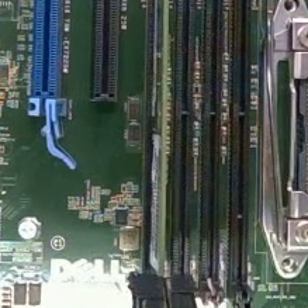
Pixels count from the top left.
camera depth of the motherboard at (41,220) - 20 centimeters
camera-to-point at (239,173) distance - 20 centimeters
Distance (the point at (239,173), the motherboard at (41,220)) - 7 centimeters
